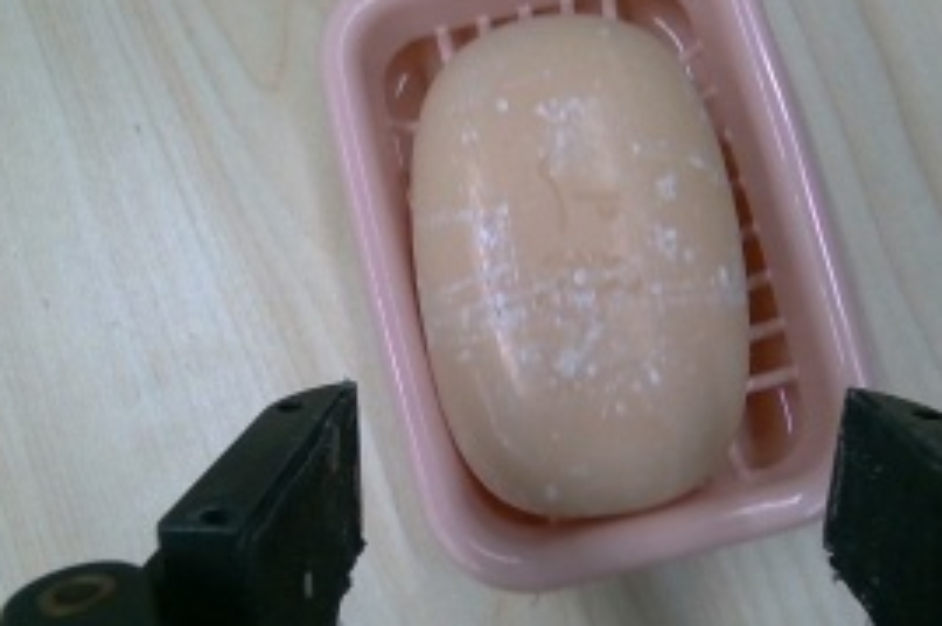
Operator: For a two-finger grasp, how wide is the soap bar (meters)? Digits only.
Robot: 0.056
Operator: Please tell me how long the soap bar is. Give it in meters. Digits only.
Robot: 0.089
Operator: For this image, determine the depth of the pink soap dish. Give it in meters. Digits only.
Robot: 0.147
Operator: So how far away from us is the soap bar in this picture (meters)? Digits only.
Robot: 0.129
